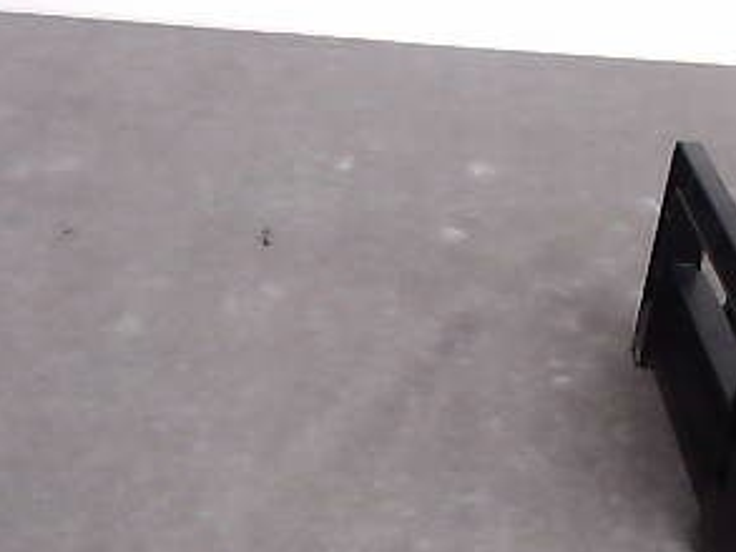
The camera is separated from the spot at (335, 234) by 485 millimeters.
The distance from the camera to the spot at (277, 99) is 629 millimeters.
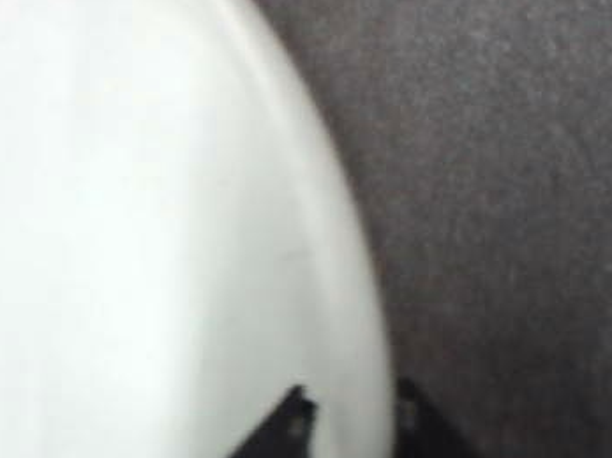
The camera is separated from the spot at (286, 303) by 147 millimeters.
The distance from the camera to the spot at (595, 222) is 139 millimeters.
